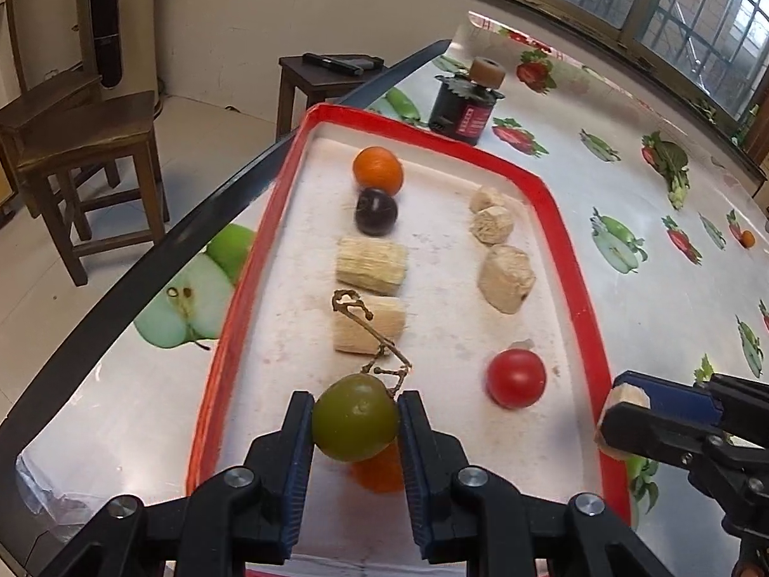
Q1. From the camera's view, a person staring at the orange at (375, 165) hears 'look at the red tomato at (516, 374)'. Which way do they turn, left or right? Format: JSON
A1. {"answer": "right"}

Q2. Relative to the red tomato at (516, 374), does the green grape at (354, 423) belong to the foreground or the background of the shot? Format: JSON
A2. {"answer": "the foreground"}

Q3. If detections are sorted by top-left-origin y in descending order, which comes first, the red tomato at (516, 374) or the dark jar? Format: JSON
A3. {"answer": "the red tomato"}

